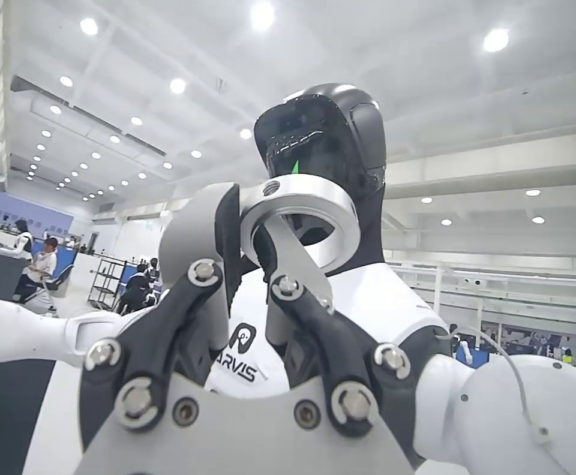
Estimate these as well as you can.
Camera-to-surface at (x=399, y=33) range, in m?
4.30 meters

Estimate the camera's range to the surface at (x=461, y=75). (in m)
4.86 meters

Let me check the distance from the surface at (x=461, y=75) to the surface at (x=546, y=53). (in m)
1.18 meters

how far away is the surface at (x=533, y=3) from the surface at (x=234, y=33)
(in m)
4.28 meters

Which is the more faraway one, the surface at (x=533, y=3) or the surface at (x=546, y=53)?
the surface at (x=546, y=53)

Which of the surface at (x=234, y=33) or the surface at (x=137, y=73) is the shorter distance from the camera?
the surface at (x=234, y=33)

